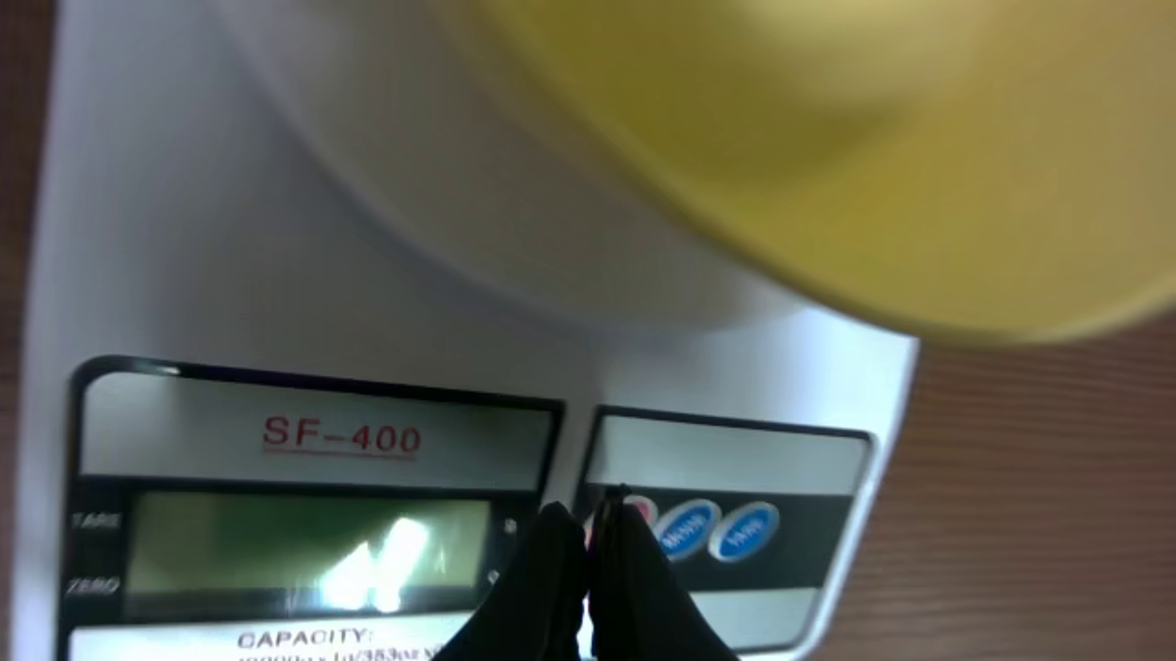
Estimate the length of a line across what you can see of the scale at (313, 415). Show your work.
Physical span ≈ 14.8 cm
Opposite edges: (28, 327), (909, 366)
Span in pixels = √((909 - 28)² + (366 - 327)²) = 882 px
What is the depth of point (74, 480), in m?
0.078
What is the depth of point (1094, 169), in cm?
6.8
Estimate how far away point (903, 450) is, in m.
0.163
